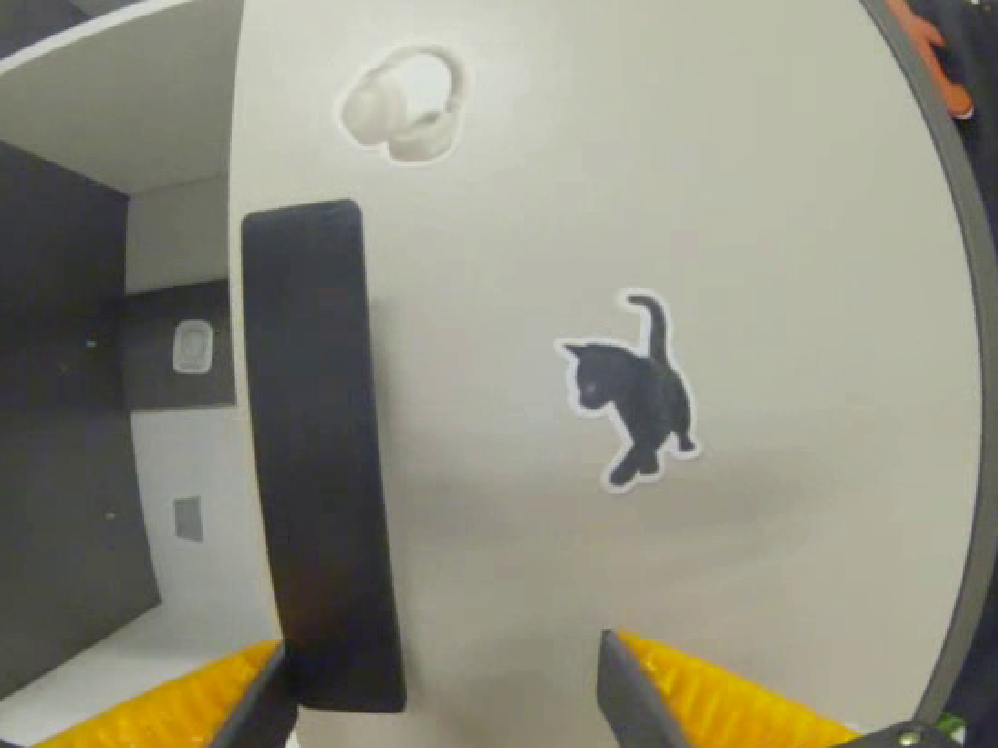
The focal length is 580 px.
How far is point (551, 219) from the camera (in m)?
0.155
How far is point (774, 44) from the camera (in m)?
0.142
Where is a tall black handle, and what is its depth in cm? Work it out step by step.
Location: (318, 493)
Edge pixels: (255, 466), (379, 455)
Apparent span = sqrt((379 - 255)**2 + (466 - 455)**2) = 124 px
True span ~ 2.9 cm
Depth = focal length * true span / apparent span = 580 * 2.9 / 124 = 13.6 cm
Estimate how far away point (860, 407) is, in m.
0.148
